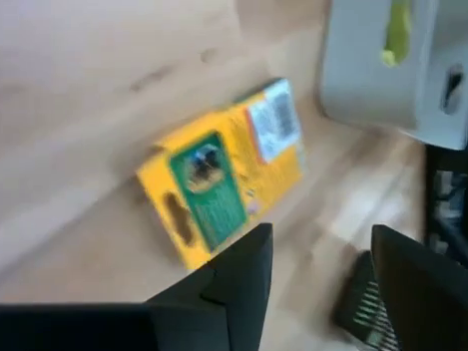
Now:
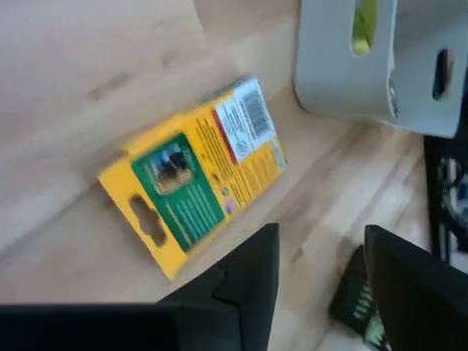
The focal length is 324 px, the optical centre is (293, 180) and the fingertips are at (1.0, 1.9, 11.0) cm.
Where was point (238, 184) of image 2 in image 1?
[263, 186]
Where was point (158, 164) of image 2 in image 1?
[193, 162]
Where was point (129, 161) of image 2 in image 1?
[166, 157]
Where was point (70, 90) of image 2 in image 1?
[111, 82]
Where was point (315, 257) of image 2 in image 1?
[322, 263]
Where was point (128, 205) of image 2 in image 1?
[162, 203]
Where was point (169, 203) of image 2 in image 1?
[198, 203]
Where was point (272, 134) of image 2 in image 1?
[297, 136]
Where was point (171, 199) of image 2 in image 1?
[201, 199]
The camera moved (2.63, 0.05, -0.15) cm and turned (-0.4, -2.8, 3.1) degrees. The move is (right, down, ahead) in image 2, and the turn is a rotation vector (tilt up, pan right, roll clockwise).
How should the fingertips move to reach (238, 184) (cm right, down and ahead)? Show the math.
In image 1: (263, 186)
Lens distortion: small
With the camera's turn undone = (263, 186) rotated by (0.4, 2.8, -3.1) degrees = (279, 185)
Parallax in x = 279 - 238 = 41 px
Pixels from centre = 279 - 293 = -14 px
Depth = (focal length · move right - pixels from centre · move ahead) / parallax = (324 · 2.63 - (-14) · (-0.15)) / 41 = (852.12 - 2.1) / 41 = 850.02 / 41 = 20.7 cm
Right of the camera = (x - centre x) · depth / focal length = (238 - 293) · 20.7 / 324 = -3.5 cm
Down from the camera = (y - centre y) · depth / focal length = (184 - 180) · 20.7 / 324 = 0.3 cm
From the fingertips = (right, down, depth) - fingertips = (-3.5, 0.3, 20.7) - (1.0, 1.9, 11.0) = (-4.5, -1.6, 9.7) cm
Between the fingers? no
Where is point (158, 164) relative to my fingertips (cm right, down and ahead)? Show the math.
In image 1: (193, 162)
Lens distortion: small
With the camera's turn undone = (193, 162) rotated by (0.4, 2.8, -3.1) degrees = (209, 165)
Parallax in x = 209 - 158 = 51 px
Pixels from centre = 209 - 293 = -84 px
Depth = (focal length · move right - pixels from centre · move ahead) / parallax = (324 · 2.63 - (-84) · (-0.15)) / 51 = (852.12 - 12.6) / 51 = 839.52 / 51 = 16.5 cm
Right of the camera = (x - centre x) · depth / focal length = (158 - 293) · 16.5 / 324 = -6.9 cm
Down from the camera = (y - centre y) · depth / focal length = (164 - 180) · 16.5 / 324 = -0.8 cm
From the fingertips = (right, down, depth) - fingertips = (-6.9, -0.8, 16.5) - (1.0, 1.9, 11.0) = (-7.9, -2.7, 5.5) cm
Between the fingers? no
